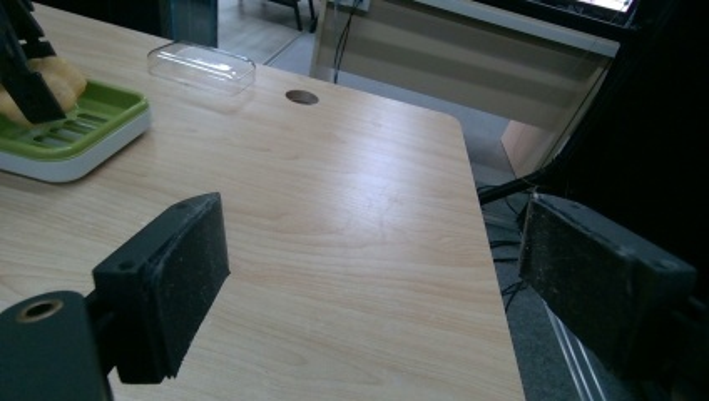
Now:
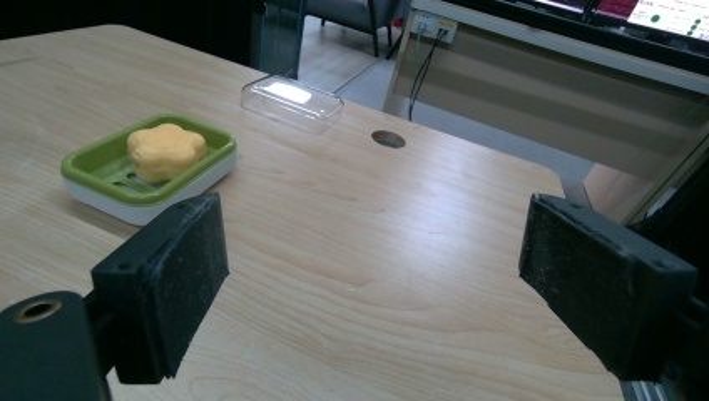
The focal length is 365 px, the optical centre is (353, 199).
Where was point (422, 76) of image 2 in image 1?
[342, 45]
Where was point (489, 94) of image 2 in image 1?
[407, 59]
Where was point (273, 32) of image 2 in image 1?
[185, 6]
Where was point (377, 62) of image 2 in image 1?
[300, 36]
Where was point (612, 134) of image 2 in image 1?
[518, 91]
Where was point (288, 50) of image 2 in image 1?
[204, 25]
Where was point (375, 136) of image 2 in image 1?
[289, 95]
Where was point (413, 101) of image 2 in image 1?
[337, 71]
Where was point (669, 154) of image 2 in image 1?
[565, 106]
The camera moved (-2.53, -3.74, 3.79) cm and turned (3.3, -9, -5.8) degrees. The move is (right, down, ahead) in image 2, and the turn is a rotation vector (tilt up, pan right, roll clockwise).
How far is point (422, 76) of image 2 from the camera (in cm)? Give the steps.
Match in image 1: (342, 45)
Lens distortion: small
With the camera's turn undone = (342, 45) rotated by (-3.3, 9, 5.8) degrees = (414, 70)
Parallax in x = 414 - 422 = -8 px, too small to triangulate
Depth ≈ 148.5 cm
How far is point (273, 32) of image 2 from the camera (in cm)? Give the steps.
Match in image 1: (185, 6)
Lens distortion: small
With the camera's turn undone = (185, 6) rotated by (-3.3, 9, 5.8) degrees = (271, 29)
Parallax in y = 29 - 32 = -3 px, too small to triangulate
Depth ≈ 188.4 cm
